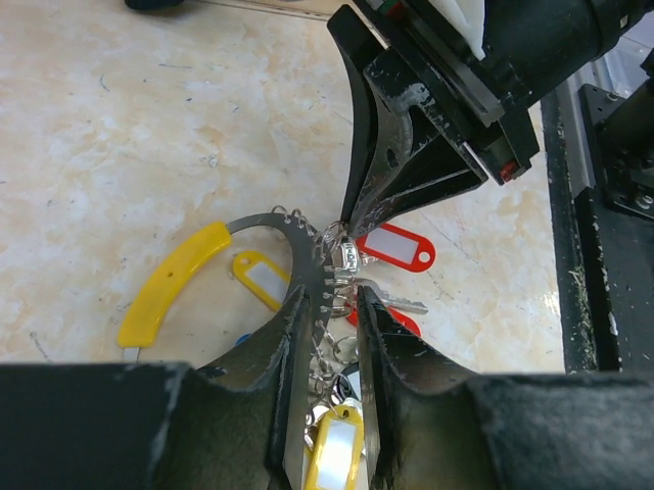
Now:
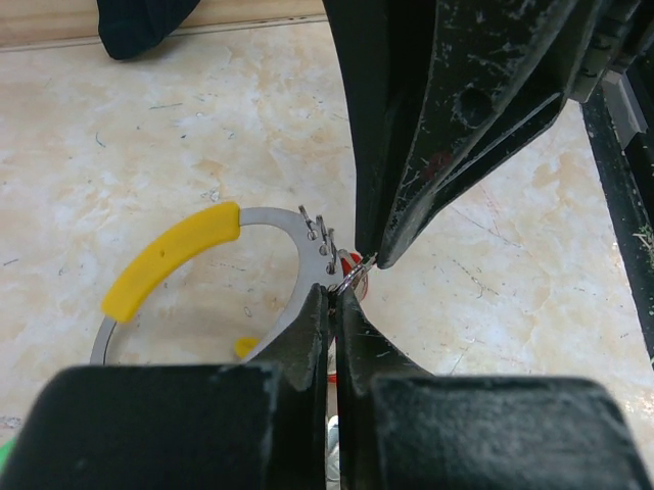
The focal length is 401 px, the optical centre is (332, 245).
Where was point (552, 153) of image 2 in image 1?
[516, 189]
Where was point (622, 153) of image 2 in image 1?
[572, 202]
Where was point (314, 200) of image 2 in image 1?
[305, 185]
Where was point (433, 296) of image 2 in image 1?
[399, 291]
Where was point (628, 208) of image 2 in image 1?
[569, 249]
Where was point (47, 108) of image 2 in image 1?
[52, 39]
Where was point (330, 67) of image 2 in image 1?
[337, 68]
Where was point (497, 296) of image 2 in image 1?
[452, 301]
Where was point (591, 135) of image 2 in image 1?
[550, 181]
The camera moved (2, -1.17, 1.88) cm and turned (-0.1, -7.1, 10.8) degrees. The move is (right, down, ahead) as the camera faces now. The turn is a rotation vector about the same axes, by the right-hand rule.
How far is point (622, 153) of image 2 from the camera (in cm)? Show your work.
Match in image 1: (572, 202)
Lens distortion: small
Without the rotation = (572, 202) rotated by (0.1, 7.1, -10.8) degrees = (631, 145)
Disparity in x = 631 − 622 = 9 px, too small to triangulate
Depth ≈ 33.2 cm
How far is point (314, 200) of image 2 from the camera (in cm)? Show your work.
Match in image 1: (305, 185)
Lens distortion: small
Without the rotation = (305, 185) rotated by (0.1, 7.1, -10.8) degrees = (344, 186)
Disparity in x = 344 − 314 = 30 px
Pixels from centre = 344 − 332 = 12 px
Depth = (focal length × move right − pixels from centre × move ahead) / disparity = (401 × 2 − 12 × 1.88) / 30 = (802 − 22.56) / 30 = 779.44 / 30 = 26.0 cm
